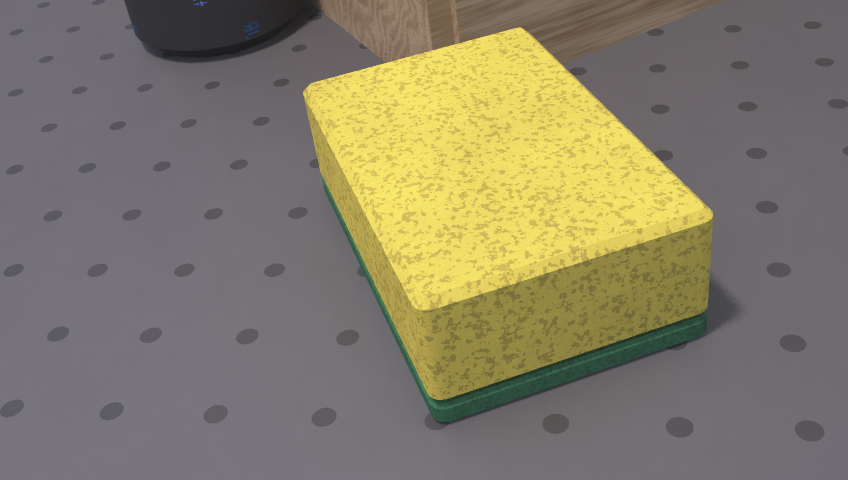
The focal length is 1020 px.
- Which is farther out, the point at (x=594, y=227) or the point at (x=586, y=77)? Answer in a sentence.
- The point at (x=586, y=77) is the farther one.
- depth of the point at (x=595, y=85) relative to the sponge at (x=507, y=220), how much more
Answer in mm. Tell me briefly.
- 111 millimetres behind.
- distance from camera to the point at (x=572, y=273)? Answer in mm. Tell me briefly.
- Roughly 209 millimetres.
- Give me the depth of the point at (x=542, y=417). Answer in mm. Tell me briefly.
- Around 220 millimetres.
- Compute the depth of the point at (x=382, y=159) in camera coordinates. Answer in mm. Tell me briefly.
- 244 millimetres from the camera.
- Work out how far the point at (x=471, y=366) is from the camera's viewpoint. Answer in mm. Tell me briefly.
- 214 millimetres from the camera.
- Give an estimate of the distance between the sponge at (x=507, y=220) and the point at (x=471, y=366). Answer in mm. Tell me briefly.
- About 32 millimetres, straight-line.
